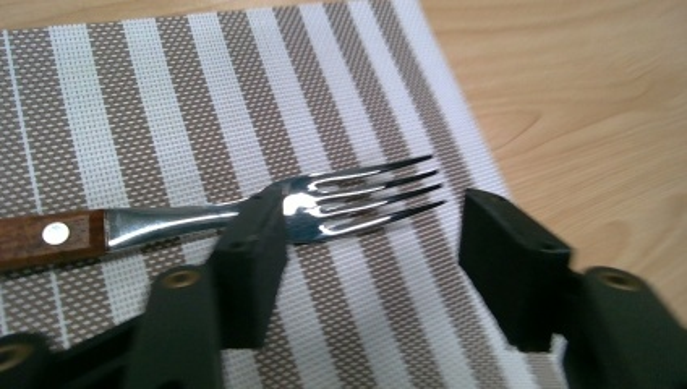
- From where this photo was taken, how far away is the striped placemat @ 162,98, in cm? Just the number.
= 12.5
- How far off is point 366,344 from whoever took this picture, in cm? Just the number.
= 11.9
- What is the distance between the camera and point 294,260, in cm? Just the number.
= 12.1
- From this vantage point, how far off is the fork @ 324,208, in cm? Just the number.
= 12.6
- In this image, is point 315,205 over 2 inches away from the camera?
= yes
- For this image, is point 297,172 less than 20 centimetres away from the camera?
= yes
